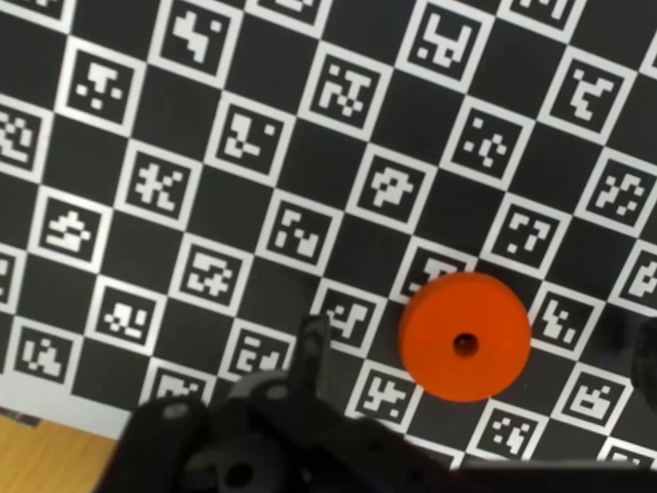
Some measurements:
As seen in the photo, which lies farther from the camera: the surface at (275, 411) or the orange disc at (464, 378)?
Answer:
orange disc at (464, 378)
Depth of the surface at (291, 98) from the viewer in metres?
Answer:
0.150
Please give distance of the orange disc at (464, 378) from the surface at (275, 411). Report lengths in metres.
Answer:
0.067
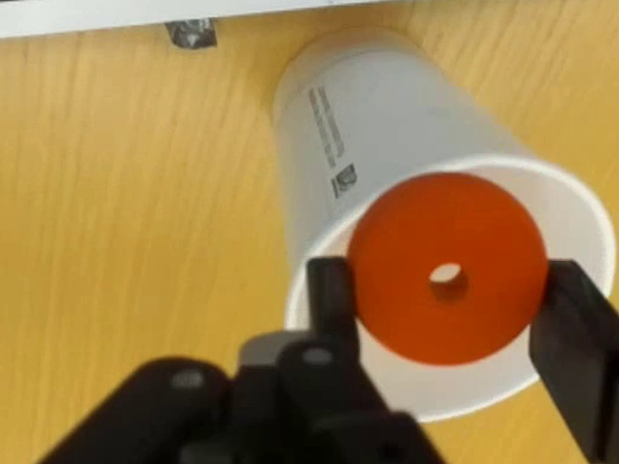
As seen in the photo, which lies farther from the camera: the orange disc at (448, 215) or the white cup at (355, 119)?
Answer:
white cup
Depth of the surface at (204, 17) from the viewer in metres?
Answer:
0.257
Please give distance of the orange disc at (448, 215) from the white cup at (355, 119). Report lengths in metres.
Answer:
0.074
